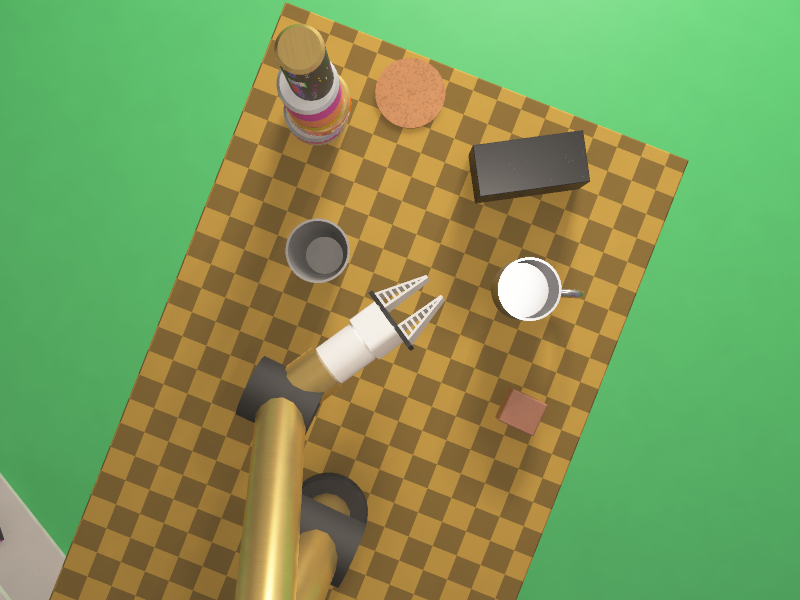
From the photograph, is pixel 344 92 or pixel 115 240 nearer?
pixel 344 92

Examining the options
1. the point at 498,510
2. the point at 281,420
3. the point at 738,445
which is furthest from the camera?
the point at 738,445

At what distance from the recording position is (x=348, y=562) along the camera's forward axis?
42.94 inches

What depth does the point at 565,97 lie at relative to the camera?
77.53 inches

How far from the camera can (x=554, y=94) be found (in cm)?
196.9

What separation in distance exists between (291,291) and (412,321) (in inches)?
8.13

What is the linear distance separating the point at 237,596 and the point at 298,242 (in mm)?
465

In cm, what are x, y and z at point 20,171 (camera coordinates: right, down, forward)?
(-78.8, -26.7, 197.0)

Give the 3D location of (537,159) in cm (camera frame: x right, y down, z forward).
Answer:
(17.5, -17.9, 120.9)

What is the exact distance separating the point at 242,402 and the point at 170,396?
183 millimetres

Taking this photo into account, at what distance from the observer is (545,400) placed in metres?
1.290

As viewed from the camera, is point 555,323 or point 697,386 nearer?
point 555,323

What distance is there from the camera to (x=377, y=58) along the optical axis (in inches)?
50.94

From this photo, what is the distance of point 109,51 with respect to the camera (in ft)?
6.467

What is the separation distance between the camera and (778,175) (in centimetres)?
196.8

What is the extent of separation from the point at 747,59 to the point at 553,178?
3.237ft

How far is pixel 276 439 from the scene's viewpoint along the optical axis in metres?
1.096
